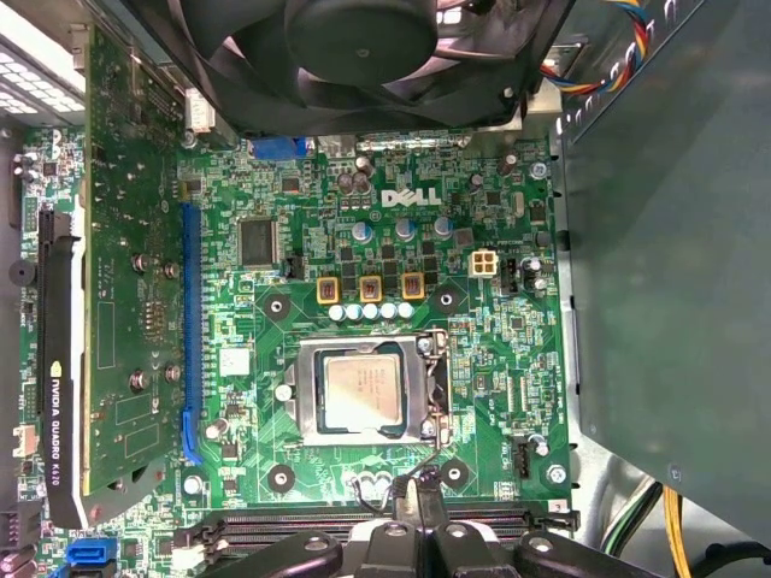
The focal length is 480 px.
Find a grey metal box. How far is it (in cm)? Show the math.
Pixel: (663, 302)
Opposite edges: (666, 39), (666, 483)
Apparent span = 483 - 39 = 444 px
Actual span ≈ 13.0 cm
Depth = focal length · actual span / apparent span = 480 · 13.0 / 444 = 14.1 cm
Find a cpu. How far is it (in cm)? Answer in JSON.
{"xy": [363, 393], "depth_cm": 20.3}
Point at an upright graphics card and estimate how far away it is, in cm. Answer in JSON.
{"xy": [122, 302], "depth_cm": 15.8}
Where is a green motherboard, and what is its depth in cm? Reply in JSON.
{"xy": [482, 363], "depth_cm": 20.8}
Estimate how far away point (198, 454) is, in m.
0.20
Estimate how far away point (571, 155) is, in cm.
21.0
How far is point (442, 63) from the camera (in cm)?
15.4
